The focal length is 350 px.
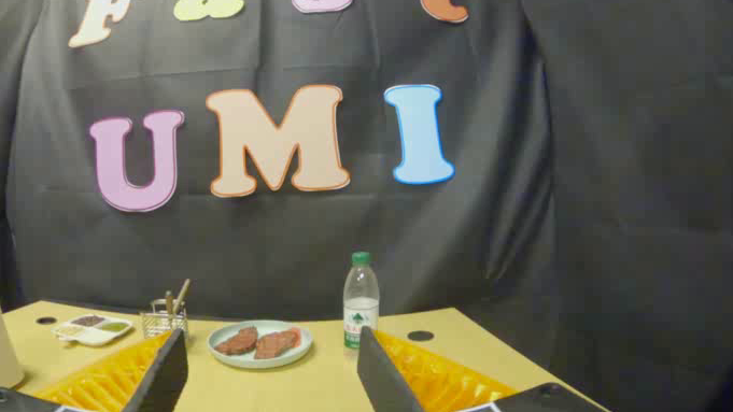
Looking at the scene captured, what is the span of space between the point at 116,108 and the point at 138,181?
0.962ft

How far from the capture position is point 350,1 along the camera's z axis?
3.209 feet

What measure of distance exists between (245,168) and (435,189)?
0.531 m

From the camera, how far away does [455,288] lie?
952mm

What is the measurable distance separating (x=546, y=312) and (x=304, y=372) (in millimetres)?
781

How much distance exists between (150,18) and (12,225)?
0.959 metres

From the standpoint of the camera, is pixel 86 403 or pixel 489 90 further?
pixel 489 90

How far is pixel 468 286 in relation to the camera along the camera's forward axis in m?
0.956

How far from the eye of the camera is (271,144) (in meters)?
0.928

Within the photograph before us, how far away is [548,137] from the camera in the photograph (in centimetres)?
96.3

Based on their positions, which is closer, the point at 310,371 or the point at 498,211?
the point at 310,371

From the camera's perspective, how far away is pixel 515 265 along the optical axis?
0.959 m

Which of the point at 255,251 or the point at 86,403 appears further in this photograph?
the point at 255,251

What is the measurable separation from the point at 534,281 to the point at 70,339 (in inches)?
47.95

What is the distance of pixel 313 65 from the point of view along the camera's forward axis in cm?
95.5

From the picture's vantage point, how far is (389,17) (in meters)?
0.988

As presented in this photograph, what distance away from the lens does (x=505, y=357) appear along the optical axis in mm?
579

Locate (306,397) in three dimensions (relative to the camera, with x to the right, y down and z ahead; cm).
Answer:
(-7.5, 34.4, 47.2)

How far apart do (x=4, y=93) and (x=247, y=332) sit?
1.214m

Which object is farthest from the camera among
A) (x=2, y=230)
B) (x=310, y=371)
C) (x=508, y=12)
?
(x=508, y=12)

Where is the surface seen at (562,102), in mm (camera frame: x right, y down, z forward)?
(619, -342, 918)

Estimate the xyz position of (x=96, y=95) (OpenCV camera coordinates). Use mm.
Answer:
(-846, -419, 838)

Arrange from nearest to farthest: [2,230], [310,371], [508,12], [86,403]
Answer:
1. [86,403]
2. [310,371]
3. [2,230]
4. [508,12]
